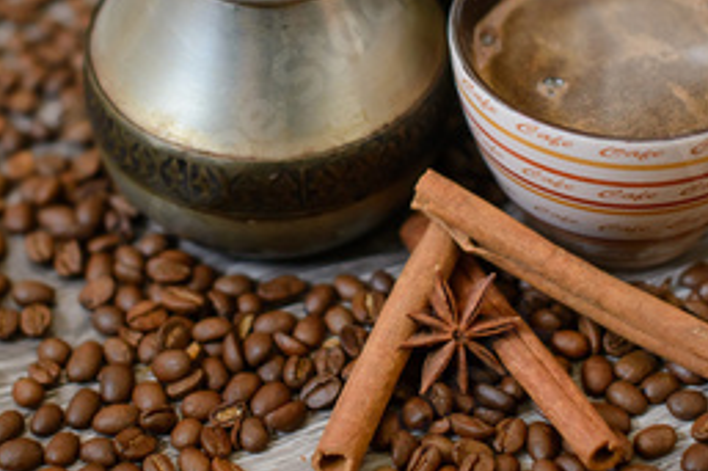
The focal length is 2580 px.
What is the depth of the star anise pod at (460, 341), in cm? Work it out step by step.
Opposite edges: (492, 274), (421, 394)
True size ≈ 3.4 cm
Size in pixels = sqrt((492 - 421)^2 + (394 - 274)^2) = 139 px
Distance = focal length * true size / size in pixels = 2580 * 3.4 / 139 = 63.1 cm
